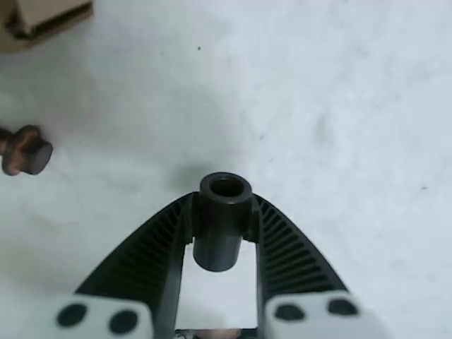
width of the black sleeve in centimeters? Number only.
2.5
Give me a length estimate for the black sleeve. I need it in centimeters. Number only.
4.1
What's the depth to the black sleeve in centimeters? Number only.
12.1
